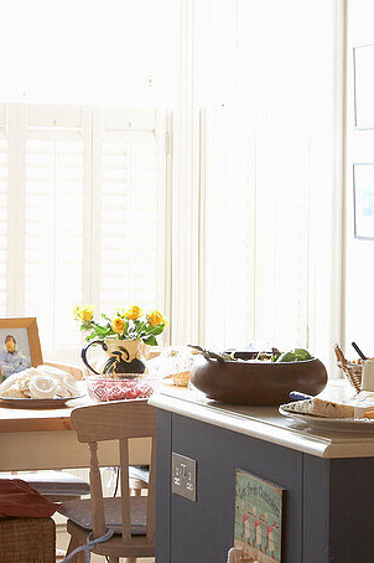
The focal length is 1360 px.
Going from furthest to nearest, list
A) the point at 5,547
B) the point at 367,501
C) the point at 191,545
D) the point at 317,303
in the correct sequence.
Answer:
the point at 317,303 → the point at 5,547 → the point at 191,545 → the point at 367,501

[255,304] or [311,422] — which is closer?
[311,422]

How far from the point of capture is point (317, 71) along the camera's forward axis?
5.12m

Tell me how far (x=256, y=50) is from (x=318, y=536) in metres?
3.12

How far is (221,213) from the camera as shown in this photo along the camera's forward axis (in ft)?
17.6

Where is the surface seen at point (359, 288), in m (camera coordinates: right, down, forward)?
(0.63, 0.02, 4.94)

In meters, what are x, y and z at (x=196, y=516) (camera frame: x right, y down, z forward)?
(0.02, 0.51, 2.97)

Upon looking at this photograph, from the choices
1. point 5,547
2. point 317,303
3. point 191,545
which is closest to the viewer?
point 191,545

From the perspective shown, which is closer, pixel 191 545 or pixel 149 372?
pixel 191 545

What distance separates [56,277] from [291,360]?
8.03 ft

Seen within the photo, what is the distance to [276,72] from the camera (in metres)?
5.21

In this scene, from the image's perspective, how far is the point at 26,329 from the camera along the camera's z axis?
469 cm

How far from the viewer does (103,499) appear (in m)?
4.02

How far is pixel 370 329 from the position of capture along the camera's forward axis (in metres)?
4.86

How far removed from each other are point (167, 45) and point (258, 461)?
9.85ft

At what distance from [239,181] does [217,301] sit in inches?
19.0

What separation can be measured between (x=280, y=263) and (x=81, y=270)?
77 centimetres

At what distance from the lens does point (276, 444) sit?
2.60m

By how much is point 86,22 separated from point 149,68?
0.31 metres

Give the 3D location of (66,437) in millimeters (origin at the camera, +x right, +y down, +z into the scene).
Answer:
(-351, 451, 3981)

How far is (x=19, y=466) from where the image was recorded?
3941 millimetres

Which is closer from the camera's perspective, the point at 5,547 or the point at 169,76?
the point at 5,547

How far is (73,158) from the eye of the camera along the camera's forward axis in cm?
529
